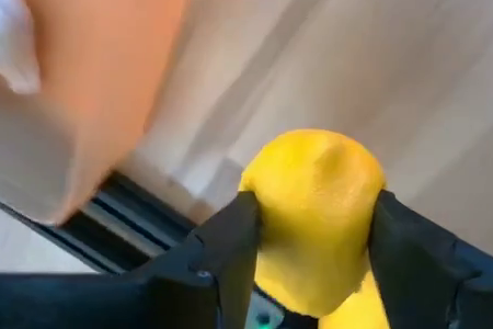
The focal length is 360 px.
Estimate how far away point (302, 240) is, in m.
0.091
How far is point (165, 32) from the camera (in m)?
0.170
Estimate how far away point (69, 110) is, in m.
0.214
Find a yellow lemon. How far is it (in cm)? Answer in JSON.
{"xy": [313, 177], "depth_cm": 9.2}
